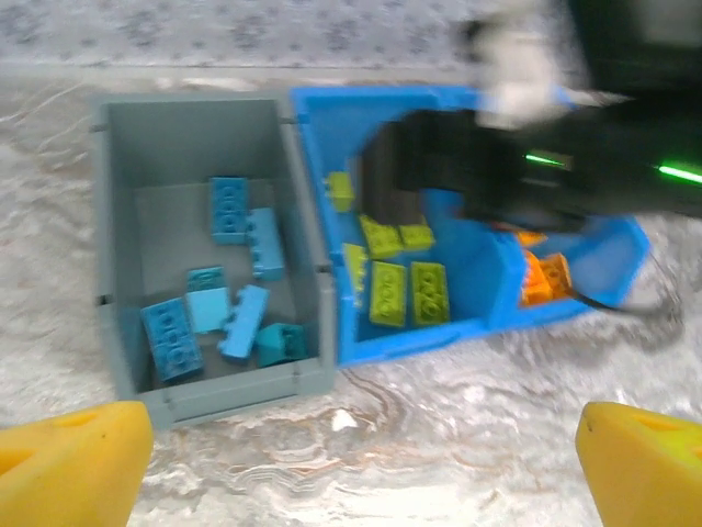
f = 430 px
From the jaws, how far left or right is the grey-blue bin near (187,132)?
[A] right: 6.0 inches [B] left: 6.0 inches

B

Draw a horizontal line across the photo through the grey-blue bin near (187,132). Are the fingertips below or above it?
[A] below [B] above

A

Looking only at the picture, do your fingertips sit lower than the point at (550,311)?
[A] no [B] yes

B

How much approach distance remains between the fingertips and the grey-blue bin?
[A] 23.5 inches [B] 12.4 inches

B

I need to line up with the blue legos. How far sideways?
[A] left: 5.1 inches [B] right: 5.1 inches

A

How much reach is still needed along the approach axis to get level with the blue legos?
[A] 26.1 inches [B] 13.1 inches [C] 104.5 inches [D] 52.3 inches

B

